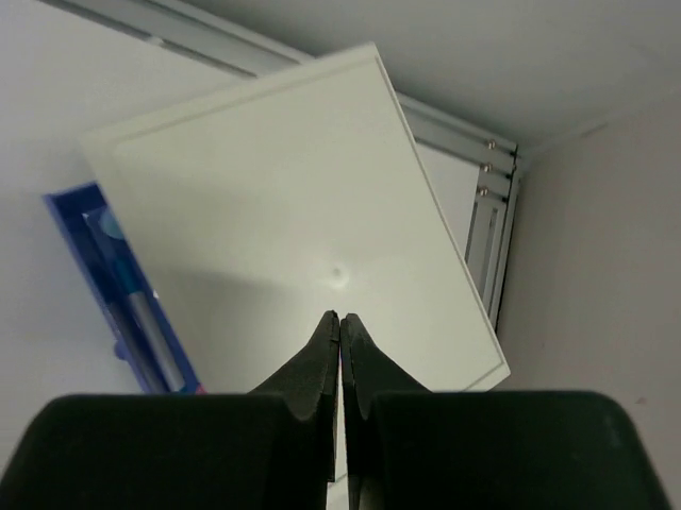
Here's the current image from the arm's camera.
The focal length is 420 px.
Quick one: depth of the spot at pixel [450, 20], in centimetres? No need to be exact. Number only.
36

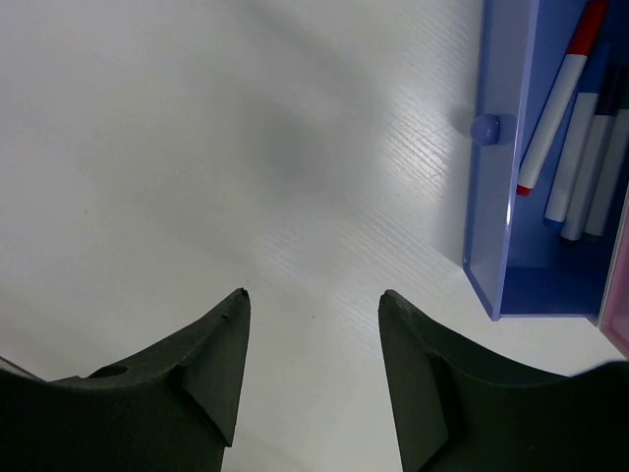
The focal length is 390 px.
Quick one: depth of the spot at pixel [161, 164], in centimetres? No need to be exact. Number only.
30

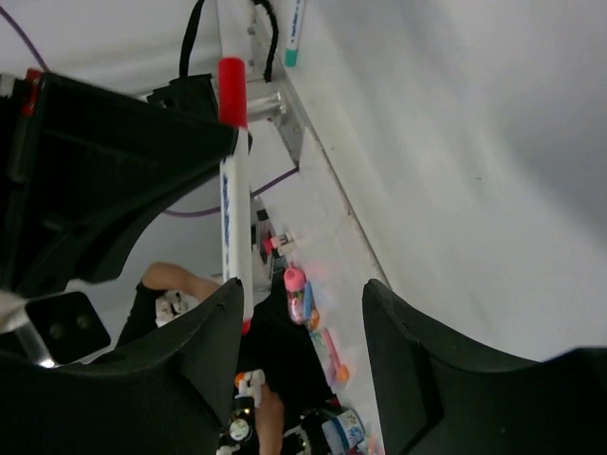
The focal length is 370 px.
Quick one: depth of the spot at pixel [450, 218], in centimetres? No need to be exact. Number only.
26

